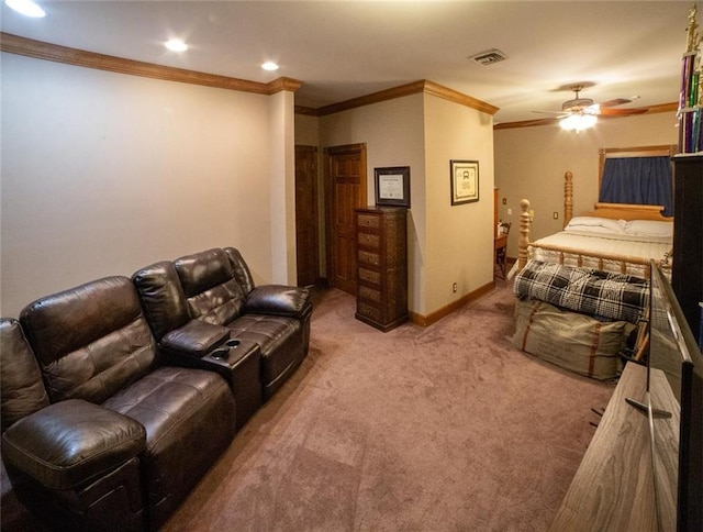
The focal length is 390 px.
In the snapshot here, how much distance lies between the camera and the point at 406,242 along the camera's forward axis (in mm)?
4426

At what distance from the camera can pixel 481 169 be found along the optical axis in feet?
17.1

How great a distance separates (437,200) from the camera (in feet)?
14.3

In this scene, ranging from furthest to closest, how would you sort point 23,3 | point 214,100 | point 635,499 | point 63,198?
point 214,100
point 63,198
point 23,3
point 635,499

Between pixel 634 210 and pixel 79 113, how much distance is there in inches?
266

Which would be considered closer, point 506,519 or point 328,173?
point 506,519

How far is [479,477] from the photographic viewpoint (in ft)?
7.19

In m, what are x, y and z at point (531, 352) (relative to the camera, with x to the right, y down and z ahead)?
(1.65, 0.79, 3.63)

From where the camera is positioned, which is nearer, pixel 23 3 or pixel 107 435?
pixel 107 435

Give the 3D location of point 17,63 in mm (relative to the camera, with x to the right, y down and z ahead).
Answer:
(-2279, -1381, 2691)

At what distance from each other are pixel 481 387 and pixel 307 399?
138 cm

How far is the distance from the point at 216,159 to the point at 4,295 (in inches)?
78.4

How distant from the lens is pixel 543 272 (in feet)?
12.6

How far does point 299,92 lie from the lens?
4500 millimetres

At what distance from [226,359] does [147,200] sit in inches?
70.4

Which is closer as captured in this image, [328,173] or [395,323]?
[395,323]

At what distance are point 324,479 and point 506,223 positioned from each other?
19.8 feet

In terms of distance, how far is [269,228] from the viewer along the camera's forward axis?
4.36m

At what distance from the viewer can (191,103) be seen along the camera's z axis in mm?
3633

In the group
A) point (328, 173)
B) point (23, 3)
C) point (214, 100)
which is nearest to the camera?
point (23, 3)

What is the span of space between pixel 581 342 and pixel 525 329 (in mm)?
493

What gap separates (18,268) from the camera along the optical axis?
2771mm

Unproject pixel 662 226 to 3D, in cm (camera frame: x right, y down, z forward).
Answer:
(408, -51, 518)
